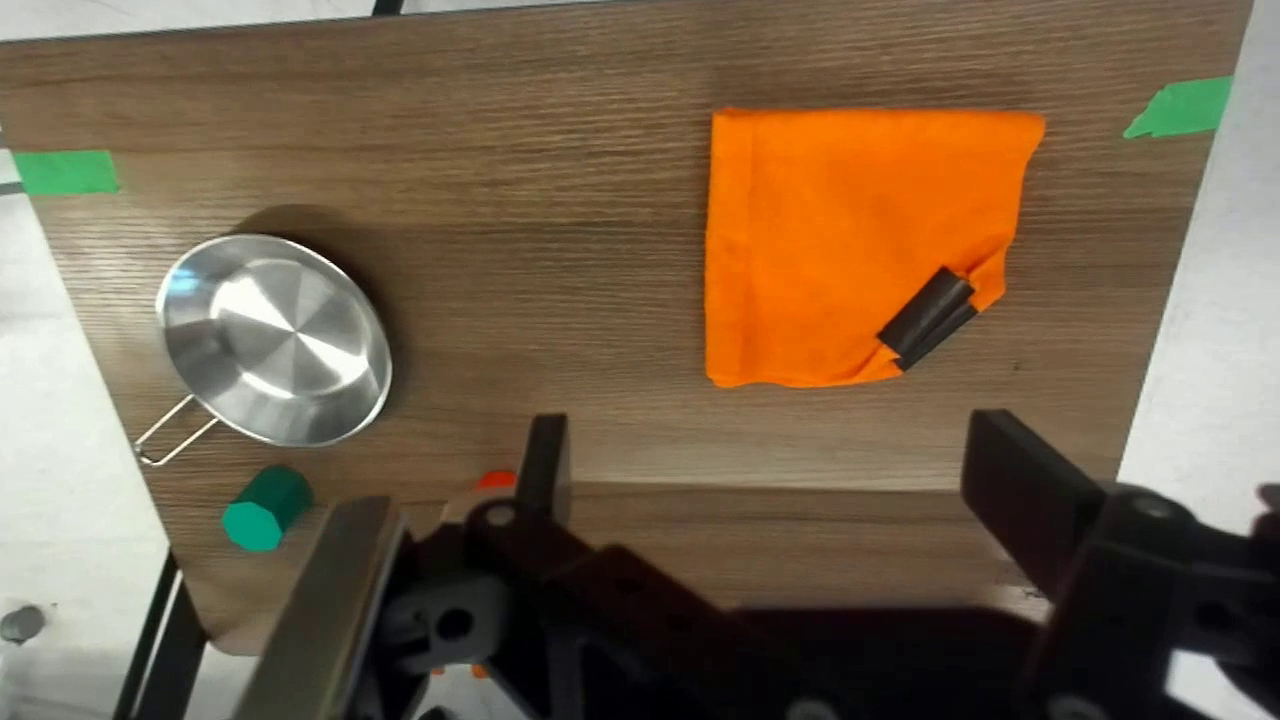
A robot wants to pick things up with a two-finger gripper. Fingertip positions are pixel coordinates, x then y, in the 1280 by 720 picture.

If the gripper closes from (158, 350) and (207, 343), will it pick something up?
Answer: Yes

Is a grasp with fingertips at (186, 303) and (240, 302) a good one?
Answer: No

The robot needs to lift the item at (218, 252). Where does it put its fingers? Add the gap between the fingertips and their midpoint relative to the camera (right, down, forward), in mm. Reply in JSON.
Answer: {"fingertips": [[243, 200], [263, 283]], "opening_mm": 50, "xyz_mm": [-227, -70, 427]}

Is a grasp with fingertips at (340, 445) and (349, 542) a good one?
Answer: No

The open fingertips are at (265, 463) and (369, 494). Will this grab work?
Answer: No

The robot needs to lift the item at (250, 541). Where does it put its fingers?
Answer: [[237, 474], [311, 528]]

